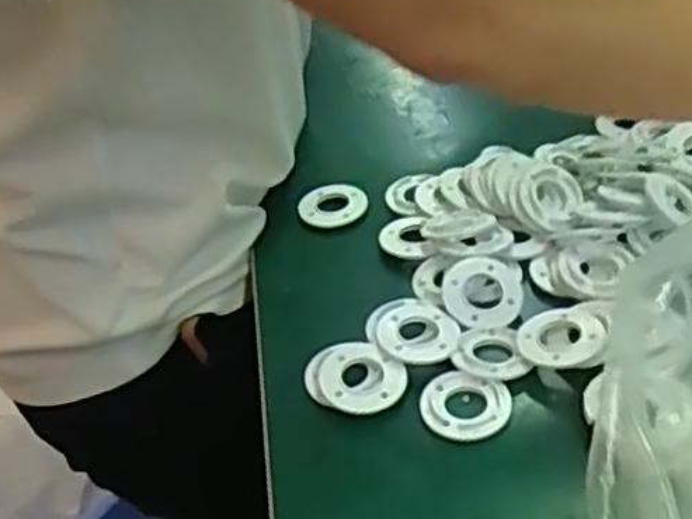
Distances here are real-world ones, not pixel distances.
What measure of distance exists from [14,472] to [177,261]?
0.849m

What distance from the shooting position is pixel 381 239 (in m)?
0.533

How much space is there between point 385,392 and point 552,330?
0.096 metres

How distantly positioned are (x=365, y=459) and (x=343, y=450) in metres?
0.013

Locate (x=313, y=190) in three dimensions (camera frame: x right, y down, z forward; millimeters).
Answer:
(-21, -46, 582)

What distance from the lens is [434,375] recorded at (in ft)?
1.443

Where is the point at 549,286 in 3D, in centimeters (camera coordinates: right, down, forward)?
(11.6, 1.6, 48.3)

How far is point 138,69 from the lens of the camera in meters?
0.447

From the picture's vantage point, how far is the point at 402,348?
449 millimetres

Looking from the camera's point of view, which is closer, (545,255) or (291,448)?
(291,448)

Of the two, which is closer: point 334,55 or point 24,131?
point 24,131

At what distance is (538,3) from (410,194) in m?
0.244

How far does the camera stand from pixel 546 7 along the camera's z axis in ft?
1.106

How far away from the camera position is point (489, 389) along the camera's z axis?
43.1cm

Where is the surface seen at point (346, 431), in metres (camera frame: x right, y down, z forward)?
(0.000, 0.086, 0.427)

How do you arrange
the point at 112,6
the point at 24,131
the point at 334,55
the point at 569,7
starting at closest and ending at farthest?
1. the point at 569,7
2. the point at 112,6
3. the point at 24,131
4. the point at 334,55

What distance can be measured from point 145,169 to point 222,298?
9.4 cm

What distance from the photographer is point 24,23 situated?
42.9 cm

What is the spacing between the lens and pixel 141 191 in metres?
0.512

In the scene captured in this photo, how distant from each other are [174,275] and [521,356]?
8.59 inches

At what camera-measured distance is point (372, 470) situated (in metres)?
0.409

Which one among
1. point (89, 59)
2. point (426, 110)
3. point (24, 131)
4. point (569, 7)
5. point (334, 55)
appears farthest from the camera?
point (334, 55)

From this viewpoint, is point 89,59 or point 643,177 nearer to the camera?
point 89,59
